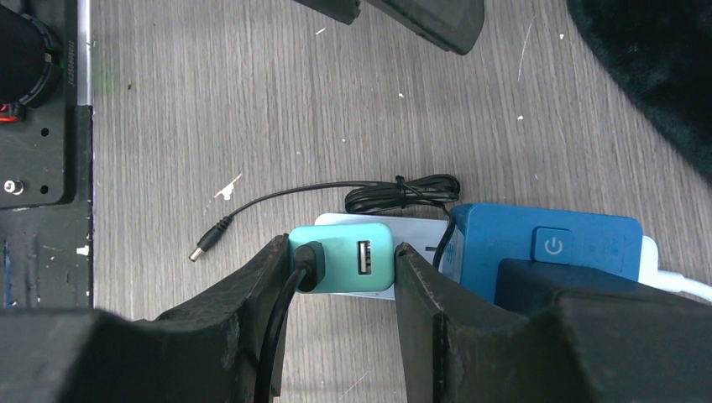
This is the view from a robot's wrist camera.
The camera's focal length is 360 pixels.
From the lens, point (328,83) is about 234 mm away.
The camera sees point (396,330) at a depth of 215 mm.
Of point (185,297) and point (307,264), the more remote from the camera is point (185,297).
